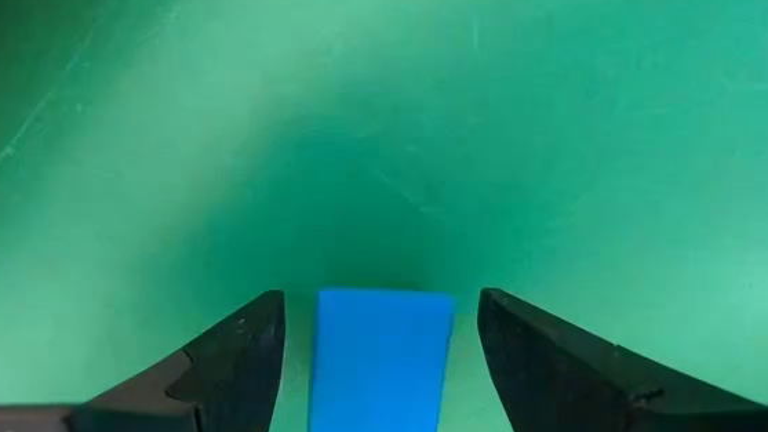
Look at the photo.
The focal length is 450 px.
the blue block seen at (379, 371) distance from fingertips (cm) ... 1.9
